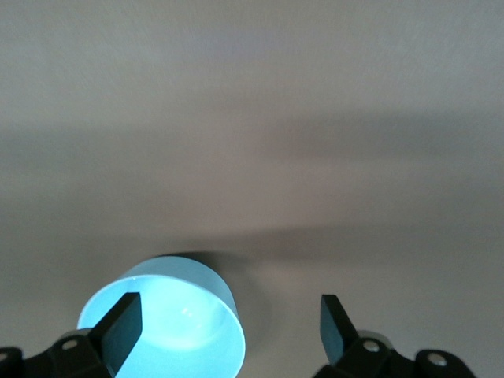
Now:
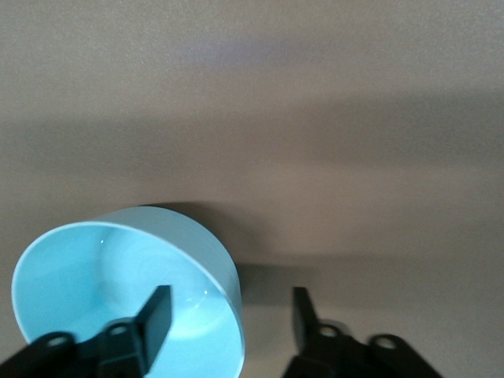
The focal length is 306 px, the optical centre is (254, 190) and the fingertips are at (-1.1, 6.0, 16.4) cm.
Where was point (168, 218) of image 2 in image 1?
[177, 261]
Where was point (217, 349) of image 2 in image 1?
[221, 352]
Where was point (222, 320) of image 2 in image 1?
[224, 329]
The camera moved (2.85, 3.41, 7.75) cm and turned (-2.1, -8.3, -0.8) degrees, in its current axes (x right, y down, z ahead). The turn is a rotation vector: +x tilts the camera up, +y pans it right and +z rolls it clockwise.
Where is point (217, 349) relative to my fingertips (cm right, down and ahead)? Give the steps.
Match in image 1: (221, 352)
Lens distortion: small
Corrected for the turn = (221, 352) rotated by (2.1, 8.3, 0.8) degrees = (264, 337)
Disparity in x = 264 − 217 = 47 px
Pixels from centre = 264 − 254 = 10 px
Depth = (focal length × move right − pixels from centre × move ahead) / disparity = (306 × 2.85 − 10 × 7.75) / 47 = (872.1 − 77.5) / 47 = 794.6 / 47 = 16.9 cm
Right of the camera = (x − centre x) × depth / focal length = (217 − 254) × 16.9 / 306 = -2.0 cm
Down from the camera = (y − centre y) × depth / focal length = (349 − 190) × 16.9 / 306 = 8.8 cm
Offset = (right, down, depth) − fingertips = (-2.0, 8.8, 16.9) − (-1.1, 6.0, 16.4) = (-0.9, 2.8, 0.5) cm
Would the fingertips close on that exact spot? no
